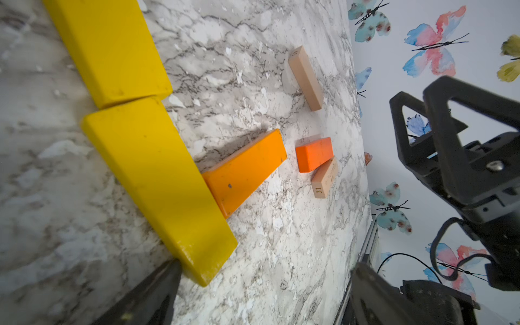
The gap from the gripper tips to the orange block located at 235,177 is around 54 mm.
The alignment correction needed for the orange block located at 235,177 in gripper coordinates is 18 mm left and 25 mm up.
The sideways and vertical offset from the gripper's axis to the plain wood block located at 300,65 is 47 mm right and 89 mm up.
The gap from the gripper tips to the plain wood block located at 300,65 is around 213 mm.
